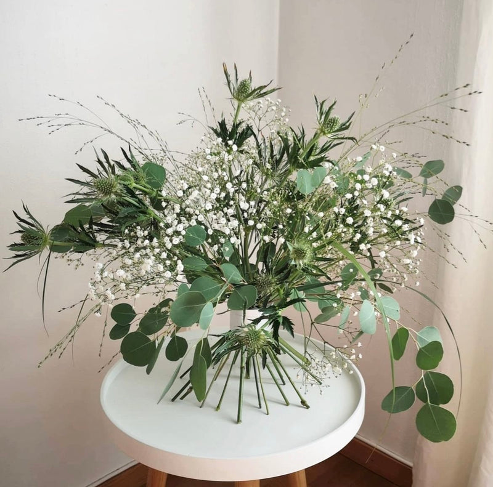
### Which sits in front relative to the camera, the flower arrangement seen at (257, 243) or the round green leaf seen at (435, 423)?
round green leaf

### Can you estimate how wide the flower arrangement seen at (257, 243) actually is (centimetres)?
58.8

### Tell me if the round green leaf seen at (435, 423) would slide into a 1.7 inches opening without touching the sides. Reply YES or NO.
NO

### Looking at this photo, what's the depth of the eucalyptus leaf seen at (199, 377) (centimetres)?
104.0

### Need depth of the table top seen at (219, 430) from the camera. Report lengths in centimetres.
112.8

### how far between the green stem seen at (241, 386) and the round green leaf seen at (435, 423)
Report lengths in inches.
11.5

